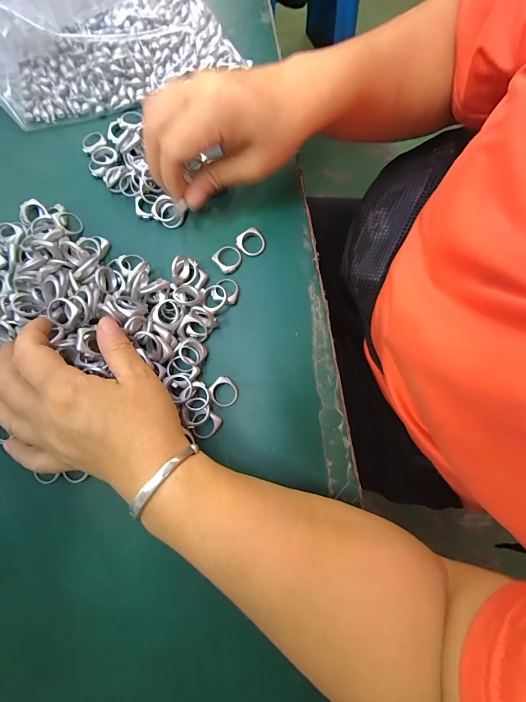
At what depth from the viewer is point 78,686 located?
0.202 meters

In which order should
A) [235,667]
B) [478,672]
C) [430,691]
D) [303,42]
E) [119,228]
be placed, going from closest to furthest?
[478,672], [430,691], [235,667], [119,228], [303,42]

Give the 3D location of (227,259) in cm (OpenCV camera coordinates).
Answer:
(-2.9, -7.6, 25.8)

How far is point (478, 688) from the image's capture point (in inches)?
4.52

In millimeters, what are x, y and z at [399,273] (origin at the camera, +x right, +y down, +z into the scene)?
(103, -59, 236)

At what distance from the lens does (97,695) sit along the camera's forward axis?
201mm

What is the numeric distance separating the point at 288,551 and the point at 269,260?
0.204 meters

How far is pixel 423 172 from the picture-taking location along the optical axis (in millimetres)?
305

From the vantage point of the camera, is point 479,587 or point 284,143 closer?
point 479,587

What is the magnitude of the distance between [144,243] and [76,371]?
132 millimetres

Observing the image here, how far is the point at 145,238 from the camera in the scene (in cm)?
26.8

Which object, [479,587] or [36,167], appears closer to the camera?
[479,587]

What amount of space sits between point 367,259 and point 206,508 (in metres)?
0.275

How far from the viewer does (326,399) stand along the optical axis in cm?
23.4

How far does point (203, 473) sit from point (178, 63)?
1.140 feet

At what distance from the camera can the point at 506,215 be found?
17.1 cm

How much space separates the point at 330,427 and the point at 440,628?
4.56 inches

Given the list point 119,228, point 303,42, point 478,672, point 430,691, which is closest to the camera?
point 478,672

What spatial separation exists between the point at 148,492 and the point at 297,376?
130 mm

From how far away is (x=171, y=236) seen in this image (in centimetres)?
26.8

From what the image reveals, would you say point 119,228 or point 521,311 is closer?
point 521,311

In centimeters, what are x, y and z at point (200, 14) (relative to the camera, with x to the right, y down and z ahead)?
(-5.7, -30.6, 28.3)

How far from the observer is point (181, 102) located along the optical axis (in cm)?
19.2
